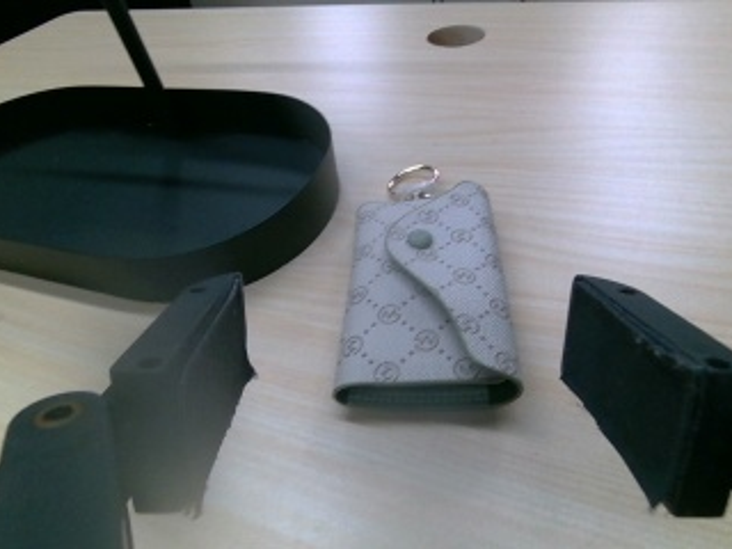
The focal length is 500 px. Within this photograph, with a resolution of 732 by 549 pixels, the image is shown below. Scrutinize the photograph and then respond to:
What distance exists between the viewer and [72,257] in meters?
0.229

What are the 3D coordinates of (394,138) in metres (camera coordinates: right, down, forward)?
(0.018, -0.085, 0.311)

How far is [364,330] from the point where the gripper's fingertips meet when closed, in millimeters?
72

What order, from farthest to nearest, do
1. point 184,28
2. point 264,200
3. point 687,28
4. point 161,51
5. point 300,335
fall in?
point 184,28 → point 161,51 → point 687,28 → point 264,200 → point 300,335

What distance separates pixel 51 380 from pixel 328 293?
124 mm

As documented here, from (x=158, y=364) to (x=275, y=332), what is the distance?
0.482 ft

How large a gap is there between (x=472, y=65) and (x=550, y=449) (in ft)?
0.975

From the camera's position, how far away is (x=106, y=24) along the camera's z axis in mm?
576

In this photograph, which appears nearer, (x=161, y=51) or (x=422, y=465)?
(x=422, y=465)

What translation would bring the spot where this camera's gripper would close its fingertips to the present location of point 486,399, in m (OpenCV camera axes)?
(0.034, 0.037, 0.060)

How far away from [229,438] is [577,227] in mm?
179

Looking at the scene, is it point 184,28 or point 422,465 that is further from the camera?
point 184,28

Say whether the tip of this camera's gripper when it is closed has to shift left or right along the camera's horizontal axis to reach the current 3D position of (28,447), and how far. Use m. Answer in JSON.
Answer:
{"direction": "left", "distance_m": 0.047}

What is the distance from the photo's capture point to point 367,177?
0.286m

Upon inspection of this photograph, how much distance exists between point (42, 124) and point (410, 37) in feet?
0.991

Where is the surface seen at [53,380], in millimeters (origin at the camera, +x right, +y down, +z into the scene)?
(-134, 46, 210)

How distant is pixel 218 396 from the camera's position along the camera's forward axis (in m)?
0.086

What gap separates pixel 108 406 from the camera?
6.6 centimetres

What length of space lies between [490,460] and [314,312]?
96mm

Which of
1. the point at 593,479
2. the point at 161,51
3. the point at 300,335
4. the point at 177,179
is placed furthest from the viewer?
the point at 161,51

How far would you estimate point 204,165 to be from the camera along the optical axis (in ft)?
1.028

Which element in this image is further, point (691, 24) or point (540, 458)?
point (691, 24)

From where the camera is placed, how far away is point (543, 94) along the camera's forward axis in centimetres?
32.6

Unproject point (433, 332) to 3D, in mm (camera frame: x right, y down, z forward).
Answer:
(24, 21, 177)

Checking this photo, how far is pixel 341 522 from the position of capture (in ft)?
0.512

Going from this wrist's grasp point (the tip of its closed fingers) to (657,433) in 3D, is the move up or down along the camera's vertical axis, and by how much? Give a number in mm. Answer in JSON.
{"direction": "down", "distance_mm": 17}

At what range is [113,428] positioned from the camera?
68mm
